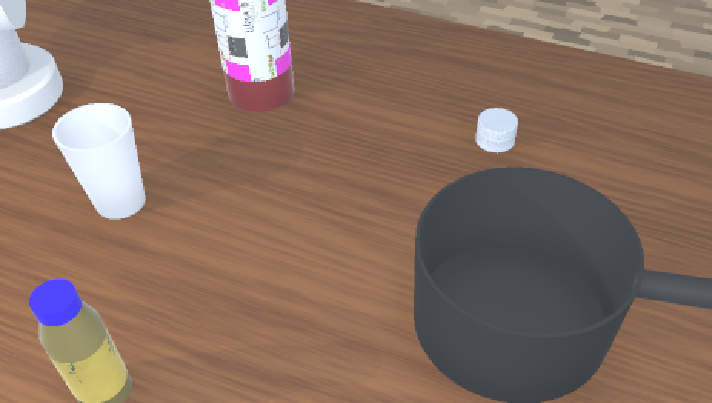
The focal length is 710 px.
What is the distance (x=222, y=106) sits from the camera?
2.660ft

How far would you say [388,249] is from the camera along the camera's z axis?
65.5 cm

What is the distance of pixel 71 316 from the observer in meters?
0.472

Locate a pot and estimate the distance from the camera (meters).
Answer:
(566, 282), 0.618 meters

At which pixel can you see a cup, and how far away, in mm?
[103,165], 633 mm

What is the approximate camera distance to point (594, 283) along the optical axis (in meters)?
0.607

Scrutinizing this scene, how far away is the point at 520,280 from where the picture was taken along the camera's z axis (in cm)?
62.1

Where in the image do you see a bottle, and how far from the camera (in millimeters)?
[80,346], 485 millimeters

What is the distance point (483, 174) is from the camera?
0.588m

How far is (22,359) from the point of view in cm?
57.9

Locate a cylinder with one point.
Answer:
(497, 129)
